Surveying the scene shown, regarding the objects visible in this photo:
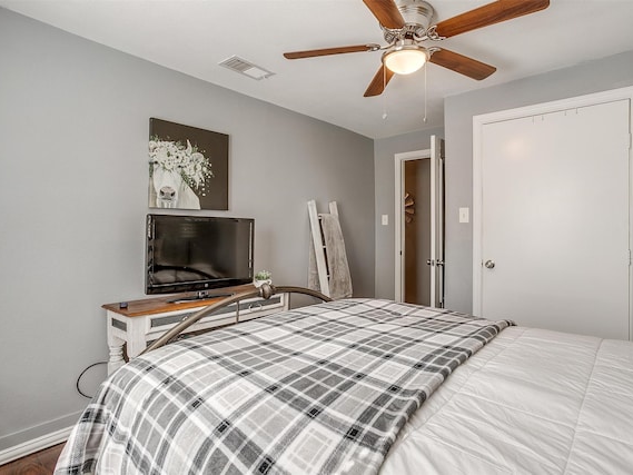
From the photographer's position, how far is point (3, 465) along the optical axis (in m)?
1.98

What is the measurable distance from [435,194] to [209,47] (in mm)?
2115

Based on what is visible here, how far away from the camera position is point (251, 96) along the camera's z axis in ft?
10.4

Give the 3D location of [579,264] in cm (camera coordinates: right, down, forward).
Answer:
(191, 19, 258)

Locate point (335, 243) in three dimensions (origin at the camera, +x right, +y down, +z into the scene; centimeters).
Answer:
(21, 6, 384)

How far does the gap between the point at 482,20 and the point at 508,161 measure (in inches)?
60.5

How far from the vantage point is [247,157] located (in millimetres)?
3160

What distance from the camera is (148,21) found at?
6.87ft

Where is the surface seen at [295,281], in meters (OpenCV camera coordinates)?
(-0.20, 0.44, 3.58)

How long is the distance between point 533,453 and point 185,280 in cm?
220

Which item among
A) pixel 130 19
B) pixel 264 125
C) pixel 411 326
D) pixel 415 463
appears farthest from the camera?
pixel 264 125

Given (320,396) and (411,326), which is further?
(411,326)

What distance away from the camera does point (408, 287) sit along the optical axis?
5.03 meters

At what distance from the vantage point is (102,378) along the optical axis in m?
2.36

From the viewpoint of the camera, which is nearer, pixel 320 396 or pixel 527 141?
pixel 320 396

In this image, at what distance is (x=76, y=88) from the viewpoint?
87.7 inches

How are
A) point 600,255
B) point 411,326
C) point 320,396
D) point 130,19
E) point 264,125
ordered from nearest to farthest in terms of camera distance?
point 320,396, point 411,326, point 130,19, point 600,255, point 264,125

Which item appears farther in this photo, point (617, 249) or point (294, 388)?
point (617, 249)

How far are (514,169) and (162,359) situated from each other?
2805 mm

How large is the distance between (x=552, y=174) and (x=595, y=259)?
0.69 m

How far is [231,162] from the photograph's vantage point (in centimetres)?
304

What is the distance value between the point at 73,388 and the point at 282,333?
5.30 feet

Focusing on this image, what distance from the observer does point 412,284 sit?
5.05 m
